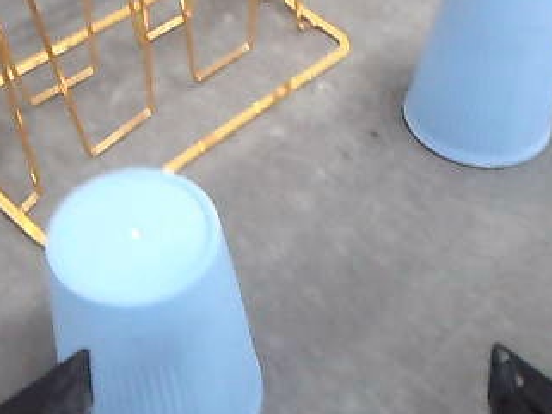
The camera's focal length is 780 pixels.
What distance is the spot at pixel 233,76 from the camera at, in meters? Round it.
0.48 m.

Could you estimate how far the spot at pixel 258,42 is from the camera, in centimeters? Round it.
50 cm.

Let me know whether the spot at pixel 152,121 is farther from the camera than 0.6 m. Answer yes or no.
No.

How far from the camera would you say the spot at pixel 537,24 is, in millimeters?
368 mm.

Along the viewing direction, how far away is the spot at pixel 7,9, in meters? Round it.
0.52 m.

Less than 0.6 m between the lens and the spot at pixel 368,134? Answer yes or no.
Yes.

